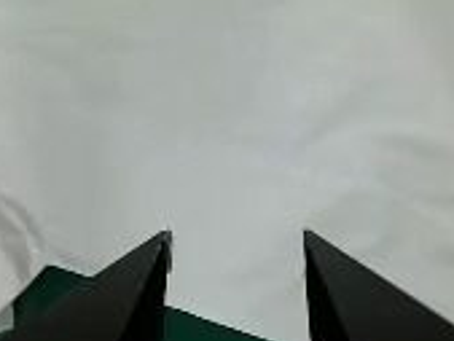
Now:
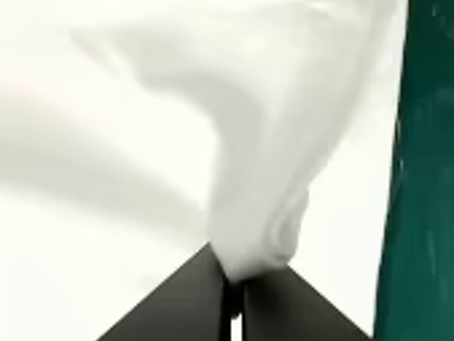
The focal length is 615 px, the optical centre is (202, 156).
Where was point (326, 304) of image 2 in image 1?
on the gripper
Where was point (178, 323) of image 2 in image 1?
on the gripper
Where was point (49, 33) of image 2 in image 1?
out of view
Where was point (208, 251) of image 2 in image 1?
on the gripper
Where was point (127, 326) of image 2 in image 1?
on the gripper
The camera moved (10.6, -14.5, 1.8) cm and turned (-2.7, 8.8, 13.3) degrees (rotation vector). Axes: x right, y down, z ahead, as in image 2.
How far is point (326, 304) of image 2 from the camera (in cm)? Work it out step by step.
In image 1: it moves with the camera, so can't triangulate
Estimated depth ≈ 12.0 cm
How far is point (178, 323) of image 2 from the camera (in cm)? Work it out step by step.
In image 1: it moves with the camera, so can't triangulate
Estimated depth ≈ 11.2 cm
